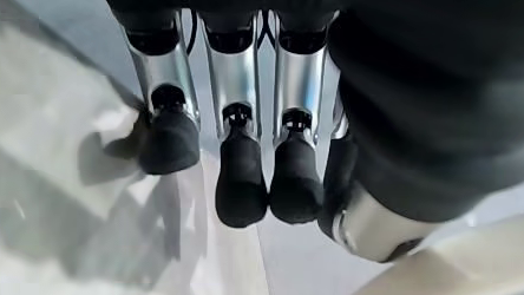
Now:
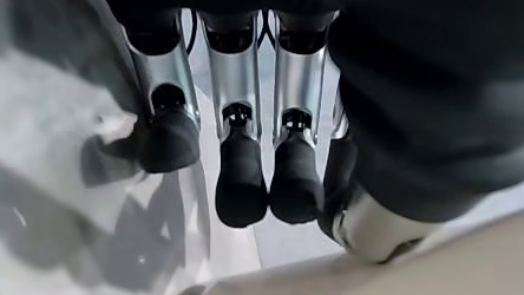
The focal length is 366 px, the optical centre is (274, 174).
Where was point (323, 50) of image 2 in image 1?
on the gripper
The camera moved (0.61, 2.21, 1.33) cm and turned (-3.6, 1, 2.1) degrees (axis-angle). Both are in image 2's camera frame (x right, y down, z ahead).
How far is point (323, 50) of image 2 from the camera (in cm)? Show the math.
In image 1: it moves with the camera, so can't triangulate
Depth ≈ 12.5 cm
